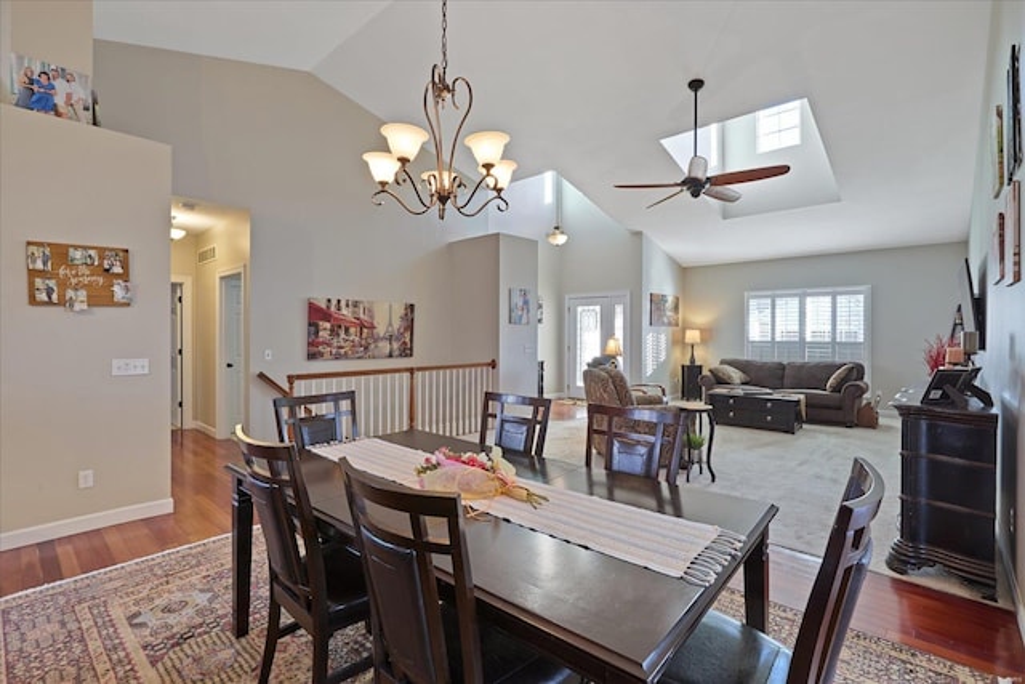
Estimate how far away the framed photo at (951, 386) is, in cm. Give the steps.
Edges: (921, 398), (989, 398)
Real size ≈ 38.7 cm
Apparent size = 989 - 921 = 68 px
Focal length ≈ 480 px
Distance from the camera = focal length * real size / apparent size = 480 * 38.7 / 68 = 273.2 cm
